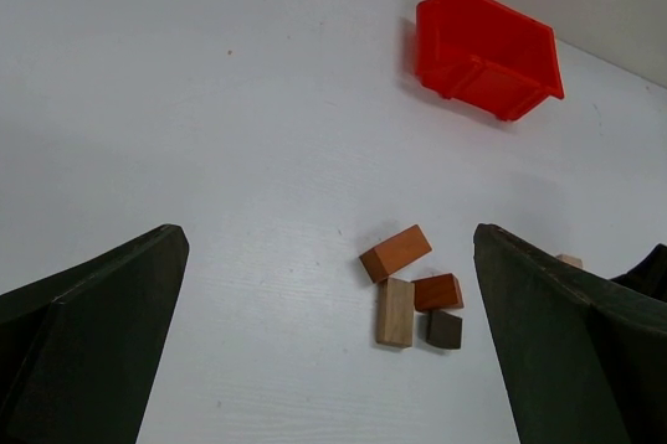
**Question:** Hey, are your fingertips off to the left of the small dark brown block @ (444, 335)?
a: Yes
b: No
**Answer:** a: Yes

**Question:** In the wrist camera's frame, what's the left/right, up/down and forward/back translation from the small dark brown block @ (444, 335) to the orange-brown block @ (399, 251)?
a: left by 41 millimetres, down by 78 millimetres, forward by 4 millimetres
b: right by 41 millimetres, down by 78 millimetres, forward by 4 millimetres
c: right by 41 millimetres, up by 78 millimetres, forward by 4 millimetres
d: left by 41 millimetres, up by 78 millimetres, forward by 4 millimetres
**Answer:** d: left by 41 millimetres, up by 78 millimetres, forward by 4 millimetres

